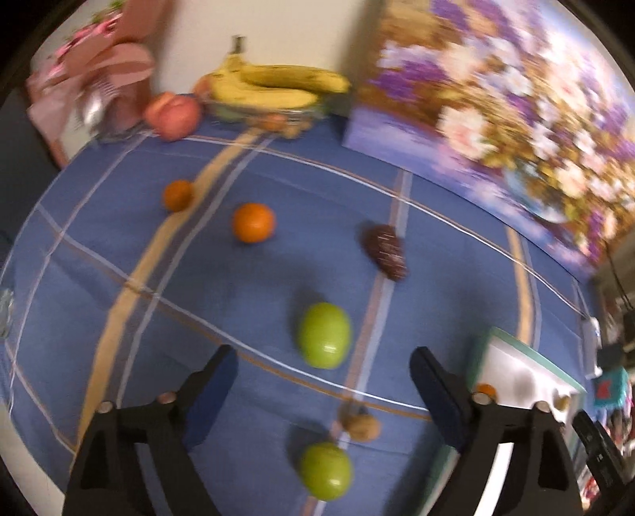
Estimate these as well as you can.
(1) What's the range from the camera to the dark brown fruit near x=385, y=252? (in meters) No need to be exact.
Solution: 0.22 m
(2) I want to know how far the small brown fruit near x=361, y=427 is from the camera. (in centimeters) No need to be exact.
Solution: 16 cm
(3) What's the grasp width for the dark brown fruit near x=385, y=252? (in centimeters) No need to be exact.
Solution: 3 cm
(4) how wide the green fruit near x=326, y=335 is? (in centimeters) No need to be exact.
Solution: 4 cm
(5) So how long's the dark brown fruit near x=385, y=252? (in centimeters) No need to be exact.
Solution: 6 cm
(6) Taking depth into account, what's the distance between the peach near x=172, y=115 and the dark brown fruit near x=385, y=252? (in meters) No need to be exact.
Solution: 0.34 m
